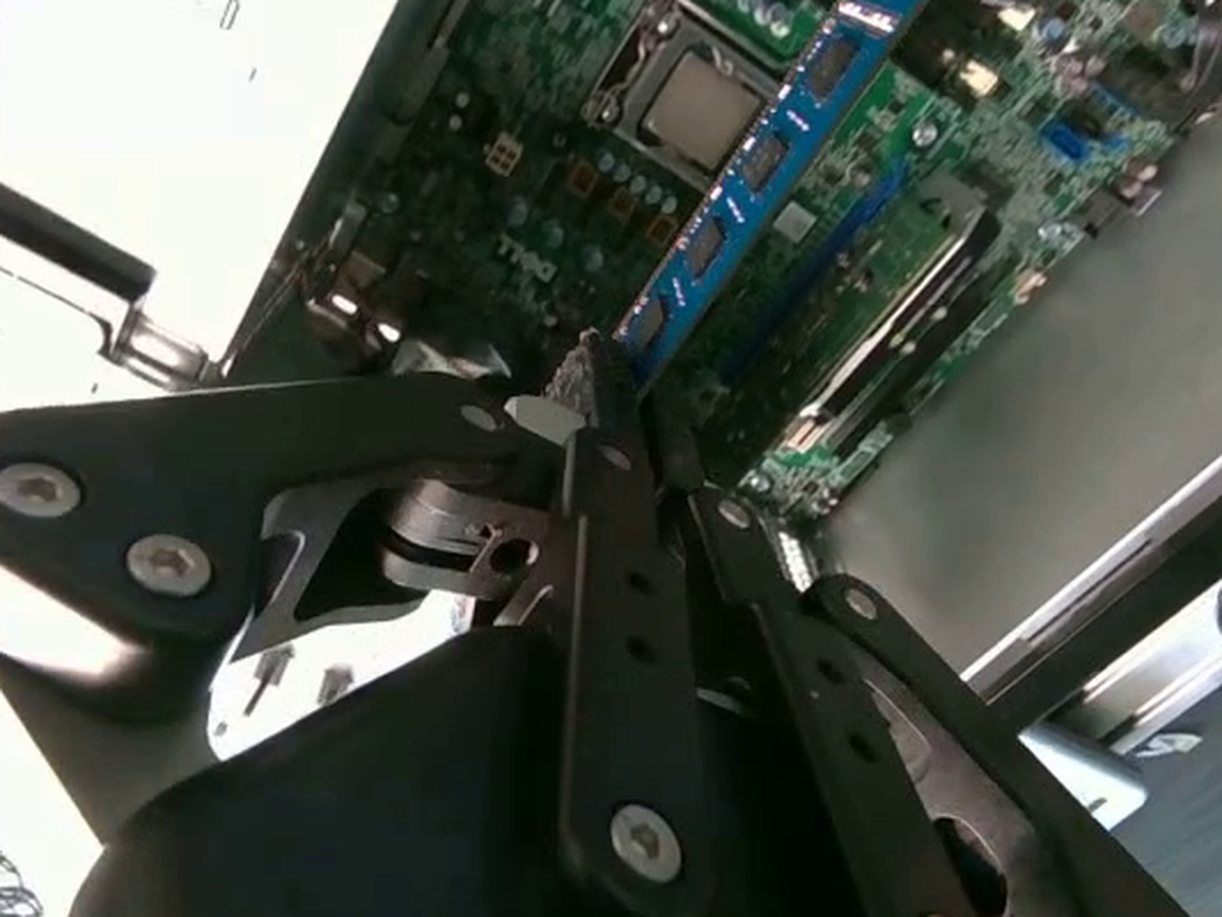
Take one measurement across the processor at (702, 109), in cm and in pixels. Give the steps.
Real size ≈ 3.1 cm
Edge pixels: (675, 152), (725, 75)
Apparent size = √((725 - 675)² + (152 - 75)²) = 92 px
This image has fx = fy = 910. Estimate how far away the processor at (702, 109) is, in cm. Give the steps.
Distance = focal length × real size / apparent size = 910 × 3.1 / 92 = 30.7 cm
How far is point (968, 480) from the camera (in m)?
0.352
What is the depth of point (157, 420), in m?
0.090
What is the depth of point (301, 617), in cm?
10.2
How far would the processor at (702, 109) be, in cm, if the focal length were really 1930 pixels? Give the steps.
Distance = focal length × real size / apparent size = 1930 × 3.1 / 92 = 65.0 cm
